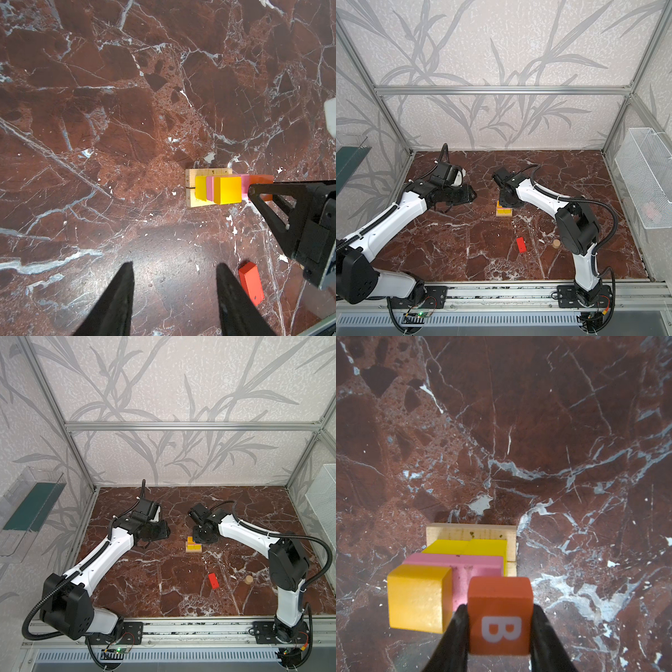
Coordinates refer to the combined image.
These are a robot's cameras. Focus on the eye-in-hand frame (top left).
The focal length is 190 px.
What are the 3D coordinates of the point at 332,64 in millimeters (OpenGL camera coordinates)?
(373, 220, -407)

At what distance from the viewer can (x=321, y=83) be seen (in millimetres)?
393

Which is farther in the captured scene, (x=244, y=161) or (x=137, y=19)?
(x=244, y=161)

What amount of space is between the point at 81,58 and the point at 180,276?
0.300m

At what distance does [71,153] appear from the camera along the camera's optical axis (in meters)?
0.228

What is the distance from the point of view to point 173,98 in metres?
0.273

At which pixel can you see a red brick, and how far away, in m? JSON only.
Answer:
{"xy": [251, 284], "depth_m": 0.304}

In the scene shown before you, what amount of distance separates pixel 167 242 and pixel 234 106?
22.9 centimetres

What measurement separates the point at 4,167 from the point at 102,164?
96mm

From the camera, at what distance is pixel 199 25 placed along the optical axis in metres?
0.287

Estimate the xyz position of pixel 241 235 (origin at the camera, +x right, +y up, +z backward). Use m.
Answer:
(0.127, -0.108, -0.316)

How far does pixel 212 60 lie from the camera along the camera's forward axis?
0.295 m

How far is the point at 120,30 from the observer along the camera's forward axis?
0.809ft

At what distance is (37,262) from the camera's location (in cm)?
21.6

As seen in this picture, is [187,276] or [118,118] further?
[187,276]

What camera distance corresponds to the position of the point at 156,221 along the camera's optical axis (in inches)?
10.37

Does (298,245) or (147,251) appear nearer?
(298,245)

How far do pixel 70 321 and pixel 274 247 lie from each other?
0.334m
